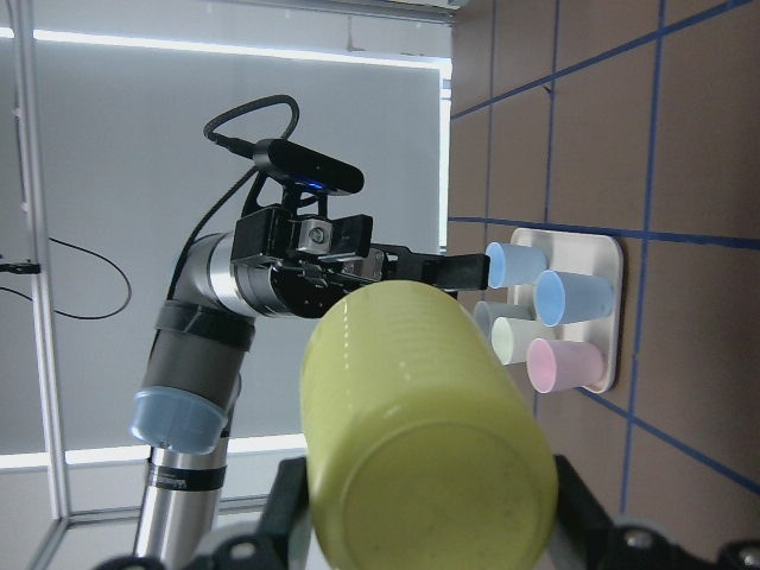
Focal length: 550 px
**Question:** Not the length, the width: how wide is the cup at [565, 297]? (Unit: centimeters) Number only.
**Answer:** 6.5

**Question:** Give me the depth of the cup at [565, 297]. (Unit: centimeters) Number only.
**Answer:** 71.2

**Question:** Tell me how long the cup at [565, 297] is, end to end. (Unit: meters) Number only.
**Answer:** 0.102

